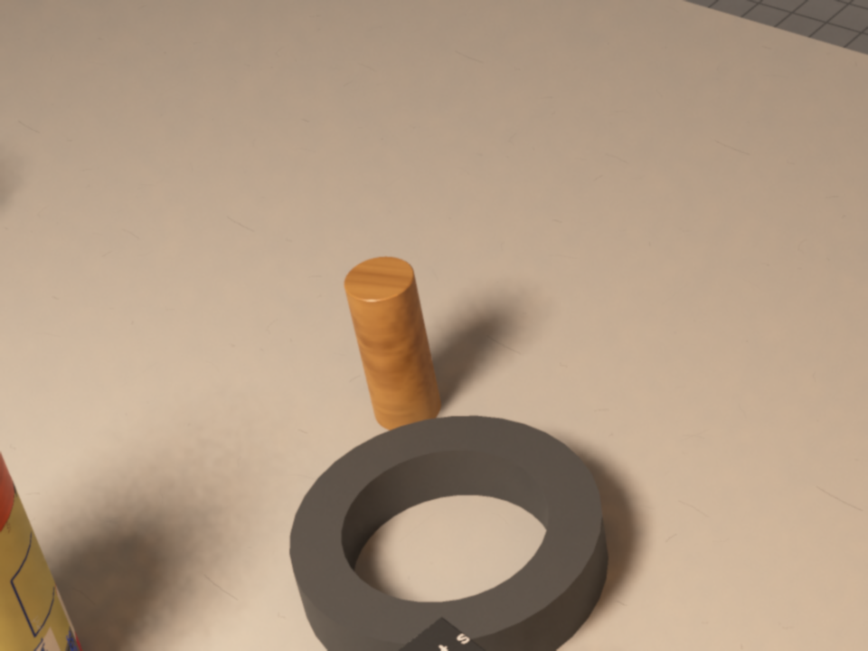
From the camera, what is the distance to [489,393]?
2.541 feet

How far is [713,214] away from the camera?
84.3 cm

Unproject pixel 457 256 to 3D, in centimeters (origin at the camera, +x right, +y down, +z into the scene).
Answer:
(1.1, -3.1, 84.9)

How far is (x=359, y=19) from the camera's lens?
1024mm

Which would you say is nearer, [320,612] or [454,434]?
[320,612]

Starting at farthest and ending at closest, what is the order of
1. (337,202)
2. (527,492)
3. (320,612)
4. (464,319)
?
(337,202)
(464,319)
(527,492)
(320,612)

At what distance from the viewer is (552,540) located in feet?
2.207

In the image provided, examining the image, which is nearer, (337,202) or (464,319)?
(464,319)

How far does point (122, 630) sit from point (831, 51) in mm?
456

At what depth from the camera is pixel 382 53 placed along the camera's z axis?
99.3cm

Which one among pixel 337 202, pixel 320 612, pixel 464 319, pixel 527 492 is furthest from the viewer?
pixel 337 202

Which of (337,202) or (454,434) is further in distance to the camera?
(337,202)

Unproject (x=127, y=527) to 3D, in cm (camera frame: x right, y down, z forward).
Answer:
(-12.0, 8.0, 74.7)

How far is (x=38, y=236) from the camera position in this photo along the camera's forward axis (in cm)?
91.2

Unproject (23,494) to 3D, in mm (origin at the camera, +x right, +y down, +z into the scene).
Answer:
(-167, 69, 771)

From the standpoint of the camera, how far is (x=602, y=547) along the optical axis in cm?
67.8

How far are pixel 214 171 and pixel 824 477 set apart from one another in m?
0.363

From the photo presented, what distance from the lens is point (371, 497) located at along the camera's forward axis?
2.342 ft

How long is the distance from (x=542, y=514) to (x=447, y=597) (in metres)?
0.048

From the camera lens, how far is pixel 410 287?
726 millimetres

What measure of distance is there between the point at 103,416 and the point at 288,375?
0.263ft

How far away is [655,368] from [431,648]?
225mm
